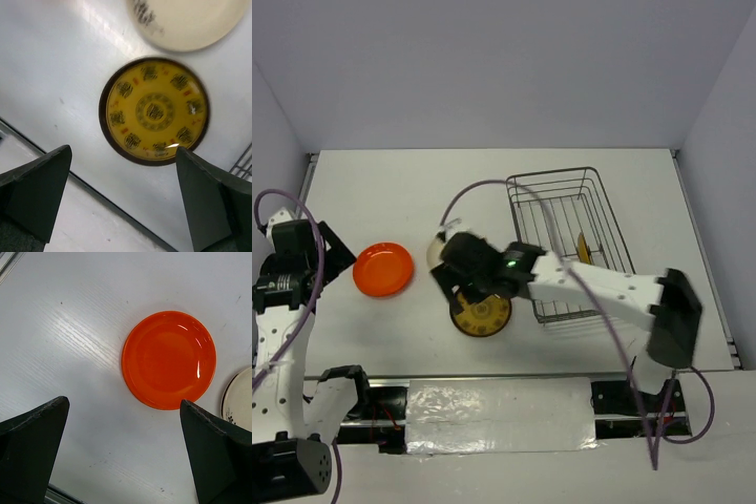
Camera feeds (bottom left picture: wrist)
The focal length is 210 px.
- You're trying to reach the orange plate at pixel 169,359. Move left or right?
- Right, that's it.
- What's the distance to the orange plate at pixel 169,359 from the camera position in millimetres?
- I'd estimate 329 mm.
